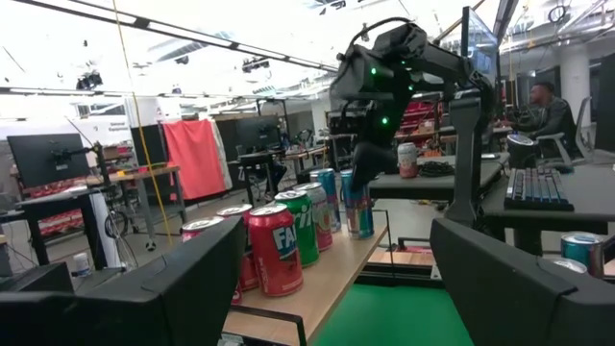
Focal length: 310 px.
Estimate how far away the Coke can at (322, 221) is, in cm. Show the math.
Real span ~ 12.5 cm
Edges: (307, 183), (331, 244)
Apparent span = sqrt((331 - 307)**2 + (244 - 183)**2) = 66 px
Distance from the camera = focal length * real span / apparent span = 310 * 12.5 / 66 = 58.7 cm
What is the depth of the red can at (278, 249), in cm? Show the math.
Real span ~ 6.0 cm
Edges: (254, 254), (296, 247)
Apparent span = sqrt((296 - 254)**2 + (254 - 247)**2) = 43 px
Distance from the camera = focal length * real span / apparent span = 310 * 6.0 / 43 = 43.3 cm
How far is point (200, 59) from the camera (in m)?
5.047
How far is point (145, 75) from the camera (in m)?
4.913
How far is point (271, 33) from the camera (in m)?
4.420
